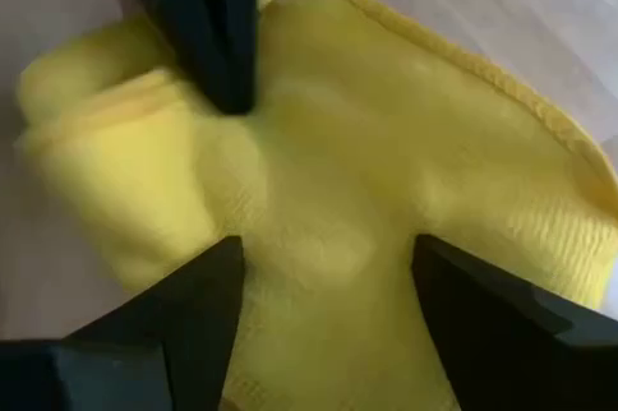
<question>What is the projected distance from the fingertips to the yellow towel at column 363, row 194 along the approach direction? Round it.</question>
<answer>About 1 cm.</answer>
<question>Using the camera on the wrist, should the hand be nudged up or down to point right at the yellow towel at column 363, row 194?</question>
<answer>Up.</answer>
